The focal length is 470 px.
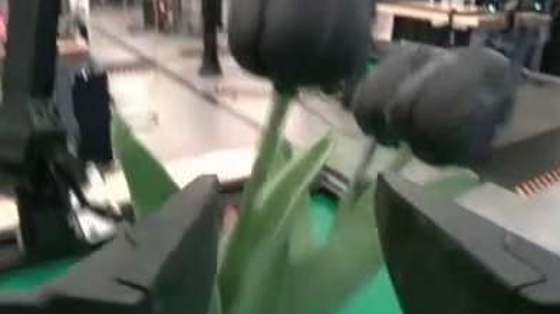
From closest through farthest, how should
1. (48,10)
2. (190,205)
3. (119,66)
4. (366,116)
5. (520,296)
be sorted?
(520,296) < (190,205) < (366,116) < (48,10) < (119,66)

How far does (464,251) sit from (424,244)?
12 mm

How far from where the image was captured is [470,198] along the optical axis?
8.894 ft

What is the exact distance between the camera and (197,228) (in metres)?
0.082

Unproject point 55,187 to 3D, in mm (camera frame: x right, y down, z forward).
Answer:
(-238, 32, 479)

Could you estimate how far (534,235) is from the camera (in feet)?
7.839

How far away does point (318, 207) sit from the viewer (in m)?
0.665

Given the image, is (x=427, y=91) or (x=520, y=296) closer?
(x=520, y=296)

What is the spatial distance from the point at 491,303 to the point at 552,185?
325.5 centimetres

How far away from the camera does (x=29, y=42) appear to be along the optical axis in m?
0.436

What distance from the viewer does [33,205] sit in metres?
0.480

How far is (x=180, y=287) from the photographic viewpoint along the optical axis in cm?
7.6

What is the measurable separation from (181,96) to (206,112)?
1.582ft

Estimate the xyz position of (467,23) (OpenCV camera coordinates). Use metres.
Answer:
(1.337, -0.960, 3.324)

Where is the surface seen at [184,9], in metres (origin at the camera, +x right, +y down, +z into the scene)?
(-1.126, -1.740, 5.259)

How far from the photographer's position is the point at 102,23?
5239 millimetres

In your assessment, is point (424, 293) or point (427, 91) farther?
point (427, 91)

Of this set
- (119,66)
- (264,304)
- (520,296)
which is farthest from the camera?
(119,66)

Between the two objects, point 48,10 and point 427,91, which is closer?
point 427,91

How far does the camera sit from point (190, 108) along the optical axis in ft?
12.757

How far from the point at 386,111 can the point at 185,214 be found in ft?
0.356

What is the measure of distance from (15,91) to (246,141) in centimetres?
285.2

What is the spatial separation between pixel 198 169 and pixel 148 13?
16.412ft
